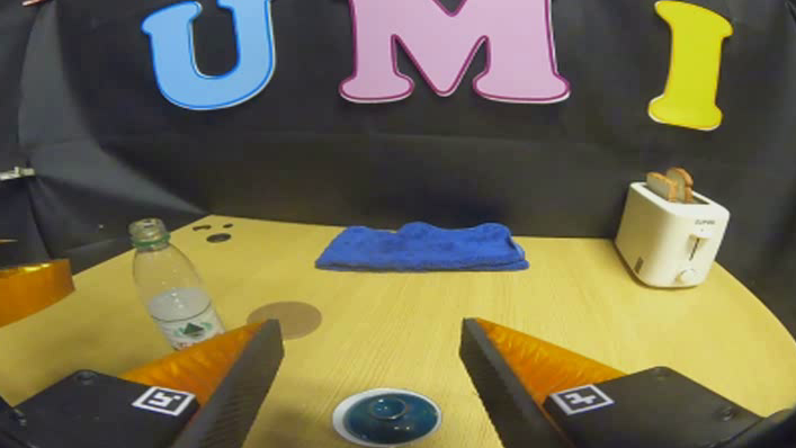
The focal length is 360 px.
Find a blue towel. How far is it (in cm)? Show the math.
Location: (427, 248)
Edges: (328, 246), (520, 246)
Span in the image = 520 - 328 = 192 px
Physical span ≈ 34.1 cm
Distance from the camera = focal length * physical span / span in the image = 360 * 34.1 / 192 = 63.9 cm
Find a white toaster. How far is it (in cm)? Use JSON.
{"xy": [671, 231], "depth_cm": 39.7}
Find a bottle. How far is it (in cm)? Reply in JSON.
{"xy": [167, 279], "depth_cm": 25.8}
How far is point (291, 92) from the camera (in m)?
0.611
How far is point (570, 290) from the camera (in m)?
0.468
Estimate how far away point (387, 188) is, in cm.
66.4
